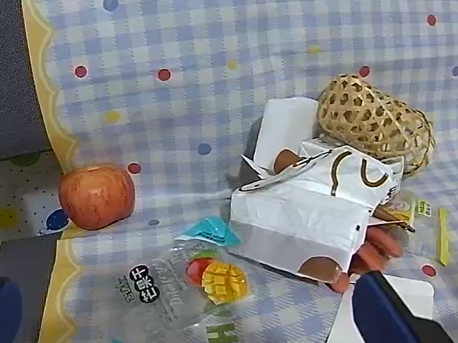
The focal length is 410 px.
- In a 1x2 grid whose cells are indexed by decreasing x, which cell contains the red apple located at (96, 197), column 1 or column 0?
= column 1
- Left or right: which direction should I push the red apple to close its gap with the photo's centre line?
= right
